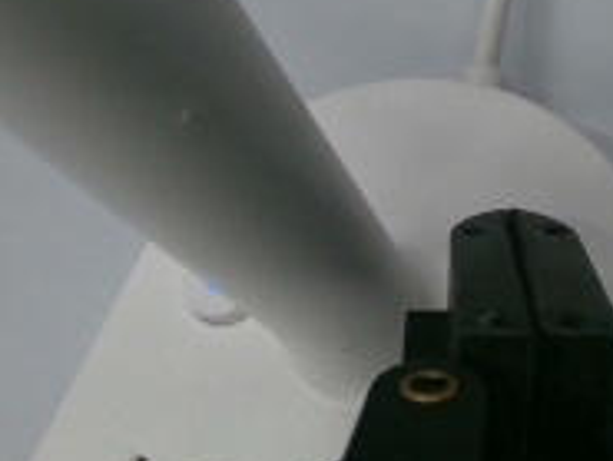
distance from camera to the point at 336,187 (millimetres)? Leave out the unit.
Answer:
82
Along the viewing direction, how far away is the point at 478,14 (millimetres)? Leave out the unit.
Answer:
174
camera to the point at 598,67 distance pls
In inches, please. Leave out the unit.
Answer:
6.1
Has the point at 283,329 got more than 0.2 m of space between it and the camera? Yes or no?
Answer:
No.
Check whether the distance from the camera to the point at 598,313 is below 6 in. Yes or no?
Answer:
Yes.
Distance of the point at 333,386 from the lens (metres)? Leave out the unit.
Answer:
0.112
